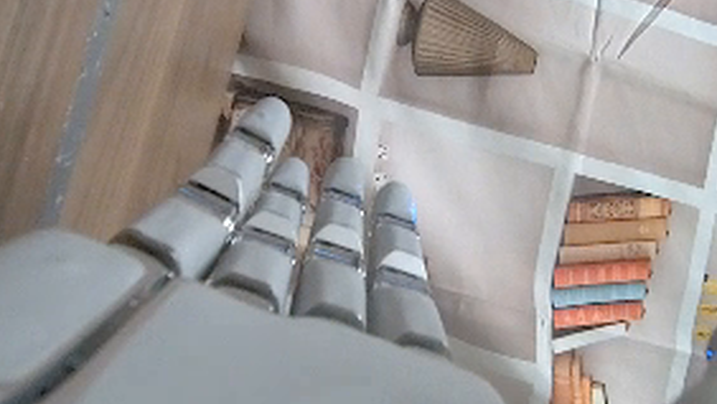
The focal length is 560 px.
(1) From the camera, how far is the bookshelf backdrop at (626, 44)?
A) 77 centimeters
B) 54 centimeters
C) 38 centimeters
D) 27 centimeters
Solution: B
(2) What's the length of the vector from the bookshelf backdrop at (626, 44) to the spot at (8, 194)?
A) 53 centimeters
B) 82 centimeters
Solution: A
(3) the depth at the spot at (713, 92)?
A) 55 centimeters
B) 14 centimeters
C) 35 centimeters
D) 22 centimeters
Solution: A
(4) Could you estimate how far the spot at (8, 194) is from the camera?
A) 13 centimeters
B) 21 centimeters
Solution: B
(5) how far away is the spot at (634, 151) from the camera in this shot
A) 55 centimeters
B) 26 centimeters
Solution: A
(6) How far would I have to move to get from the spot at (695, 209) to the spot at (682, 184) in a straight line? No need to be exact.
Solution: 3 centimeters
(7) The spot at (430, 13) and the spot at (713, 92): distance?
A) 15 centimeters
B) 29 centimeters
C) 7 centimeters
D) 59 centimeters
Solution: B
